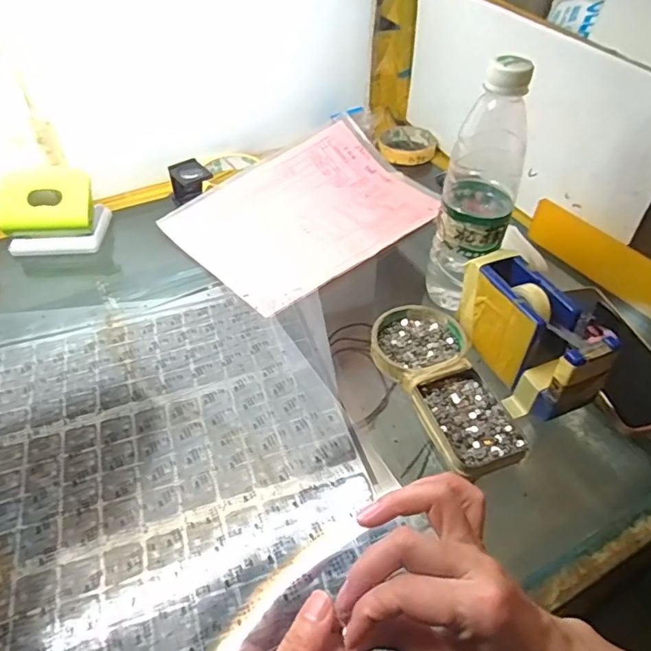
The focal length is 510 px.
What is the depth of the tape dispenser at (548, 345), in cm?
43.6
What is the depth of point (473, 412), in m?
0.40
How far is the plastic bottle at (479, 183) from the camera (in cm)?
45.6
